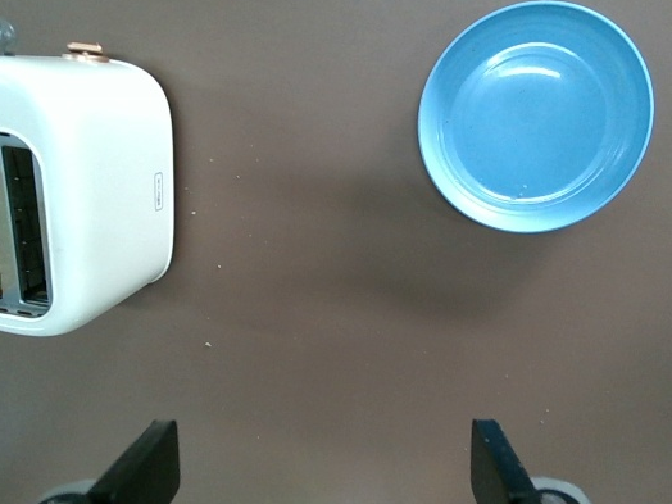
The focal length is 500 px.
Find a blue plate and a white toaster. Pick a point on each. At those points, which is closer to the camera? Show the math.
Blue plate: at (537, 103), depth ~ 44.7 cm
White toaster: at (69, 131), depth ~ 36.2 cm
Compare the depths: 36.2 < 44.7
Closer to the camera: white toaster
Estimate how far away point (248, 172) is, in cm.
51.2
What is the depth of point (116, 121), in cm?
41.0
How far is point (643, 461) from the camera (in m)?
0.544
